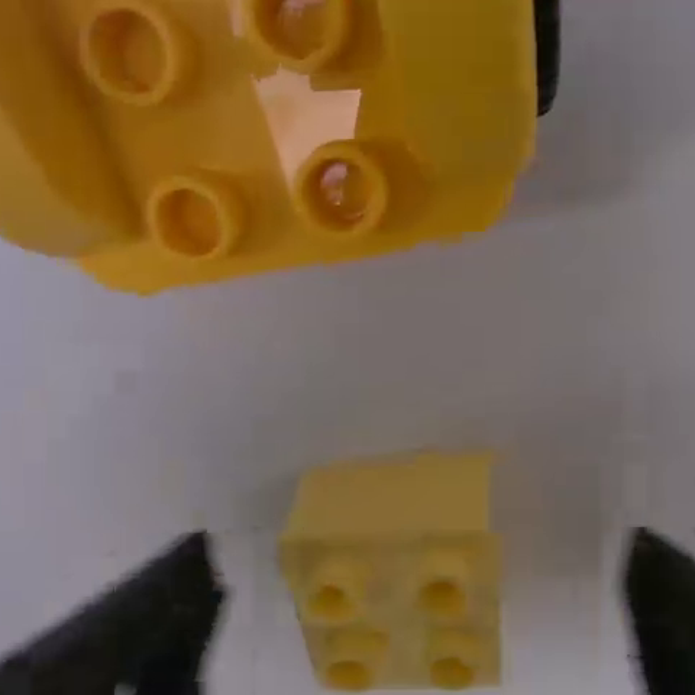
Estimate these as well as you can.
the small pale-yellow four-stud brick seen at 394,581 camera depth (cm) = 8.1
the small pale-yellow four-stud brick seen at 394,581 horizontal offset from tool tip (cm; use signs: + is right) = -0.4
